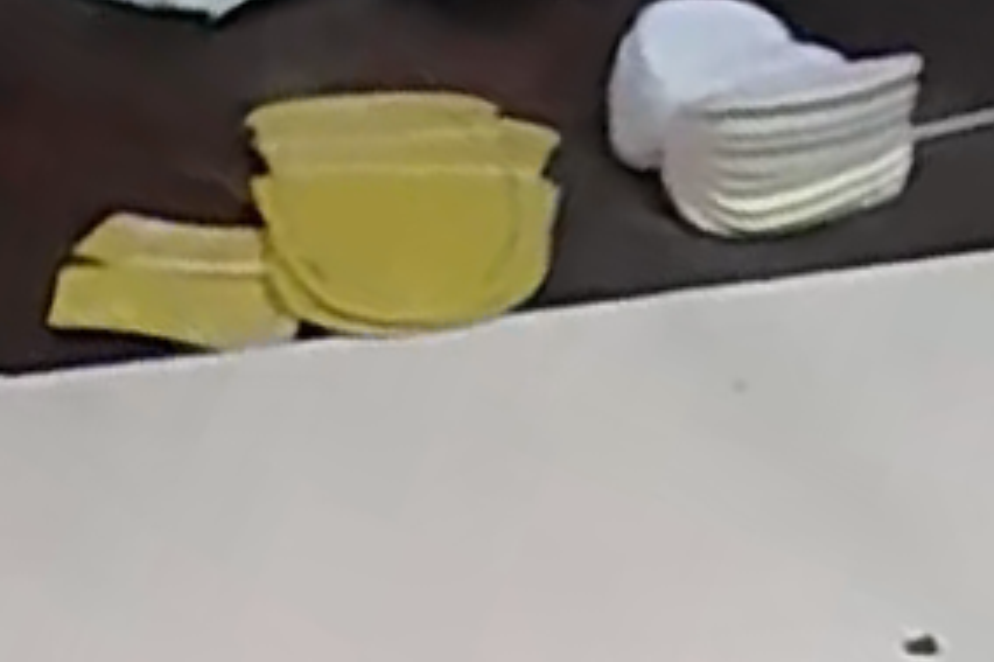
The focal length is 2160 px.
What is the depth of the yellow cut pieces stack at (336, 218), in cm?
75.0
